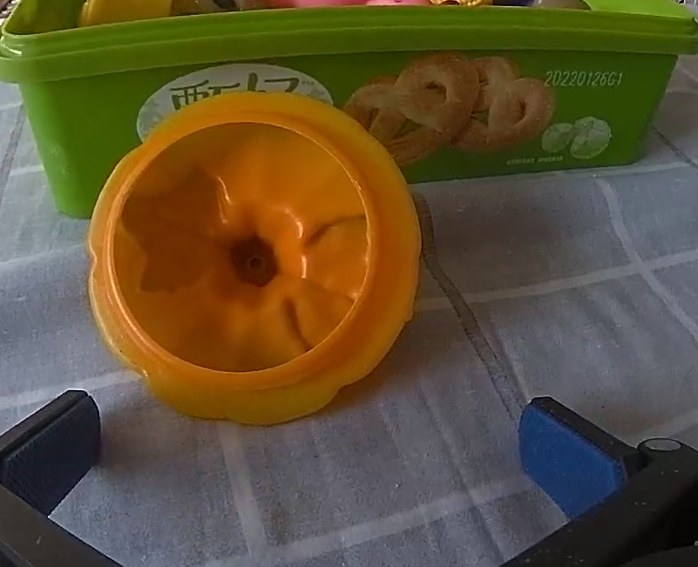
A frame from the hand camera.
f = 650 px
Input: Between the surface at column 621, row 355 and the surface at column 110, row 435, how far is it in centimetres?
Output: 14.0 cm
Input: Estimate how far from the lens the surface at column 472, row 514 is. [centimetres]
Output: 13.9 cm
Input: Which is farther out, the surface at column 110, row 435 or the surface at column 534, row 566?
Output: the surface at column 110, row 435
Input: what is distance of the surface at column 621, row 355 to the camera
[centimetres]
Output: 17.6 cm
